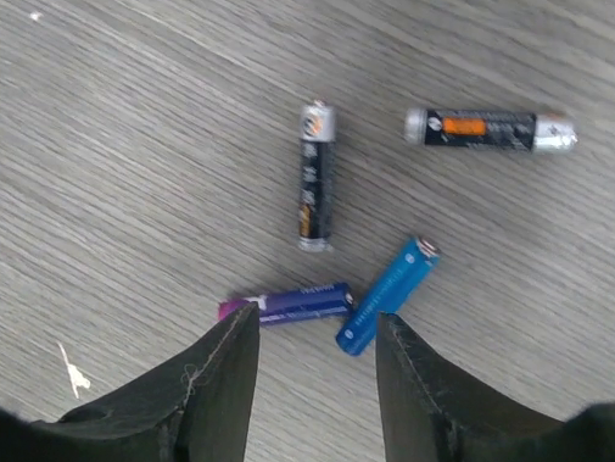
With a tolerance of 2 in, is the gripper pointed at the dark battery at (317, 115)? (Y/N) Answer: Y
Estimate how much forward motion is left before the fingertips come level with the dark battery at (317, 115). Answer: Around 41 mm
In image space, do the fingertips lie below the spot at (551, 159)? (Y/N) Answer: Y
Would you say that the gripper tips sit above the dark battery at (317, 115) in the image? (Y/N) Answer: N
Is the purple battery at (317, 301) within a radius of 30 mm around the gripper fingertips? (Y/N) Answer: Y
